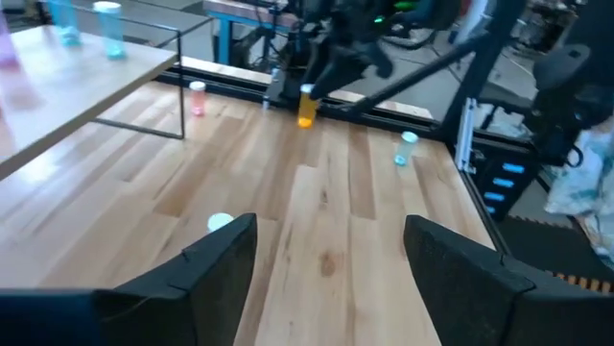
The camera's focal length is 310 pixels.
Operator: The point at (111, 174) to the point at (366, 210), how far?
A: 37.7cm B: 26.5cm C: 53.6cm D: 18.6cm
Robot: A
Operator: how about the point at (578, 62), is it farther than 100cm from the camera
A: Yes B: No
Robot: A
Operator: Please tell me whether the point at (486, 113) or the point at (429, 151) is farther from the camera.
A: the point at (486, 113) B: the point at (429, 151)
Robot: A
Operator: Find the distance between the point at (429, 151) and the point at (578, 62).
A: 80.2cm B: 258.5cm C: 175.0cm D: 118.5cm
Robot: C
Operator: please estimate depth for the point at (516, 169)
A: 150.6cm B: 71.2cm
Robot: B
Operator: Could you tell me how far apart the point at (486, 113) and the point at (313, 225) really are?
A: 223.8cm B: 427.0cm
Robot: A
